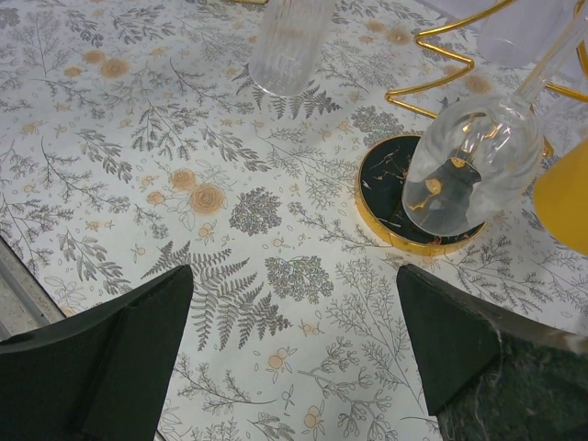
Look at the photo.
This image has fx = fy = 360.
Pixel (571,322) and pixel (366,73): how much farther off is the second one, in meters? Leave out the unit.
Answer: 0.159
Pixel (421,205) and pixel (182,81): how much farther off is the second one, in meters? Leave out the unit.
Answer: 0.246
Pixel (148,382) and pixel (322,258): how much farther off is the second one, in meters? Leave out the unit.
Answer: 0.279
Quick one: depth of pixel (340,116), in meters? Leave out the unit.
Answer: 0.483
